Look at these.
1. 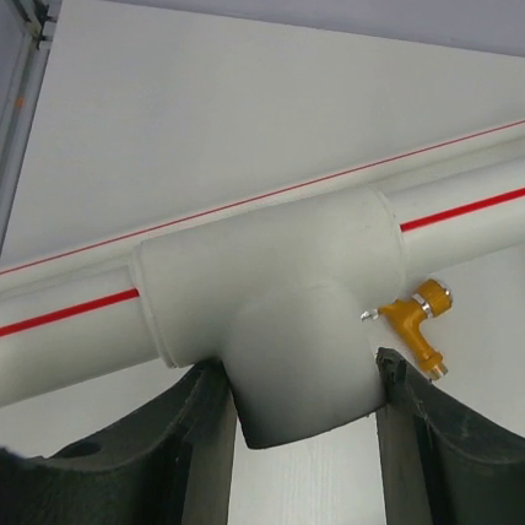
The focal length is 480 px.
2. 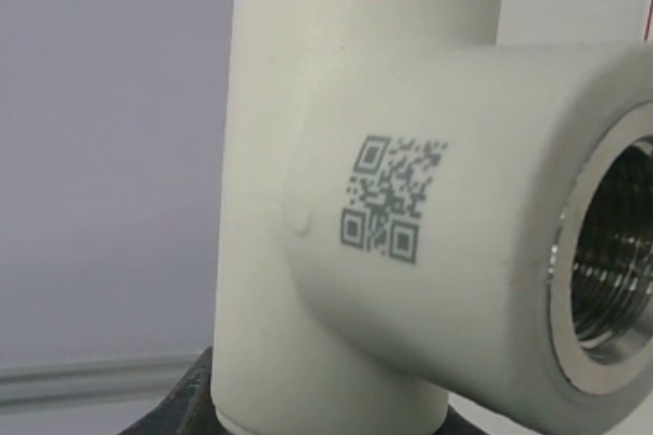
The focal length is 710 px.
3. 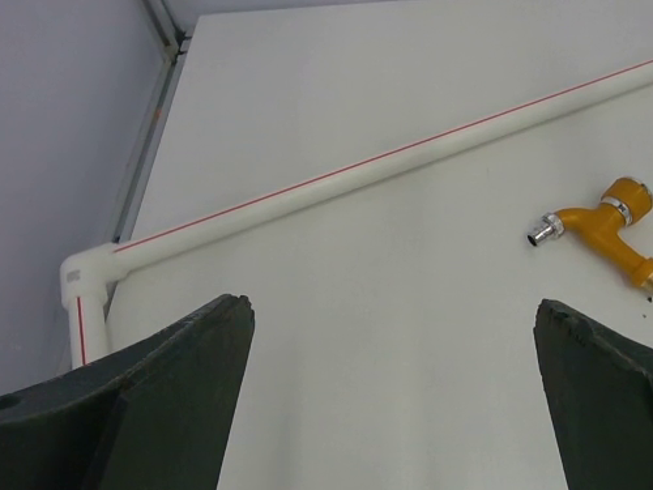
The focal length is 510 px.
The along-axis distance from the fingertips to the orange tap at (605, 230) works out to 20 cm.
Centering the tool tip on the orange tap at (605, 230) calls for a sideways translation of 17 cm to the right.
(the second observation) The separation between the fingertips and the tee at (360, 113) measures 8 cm.
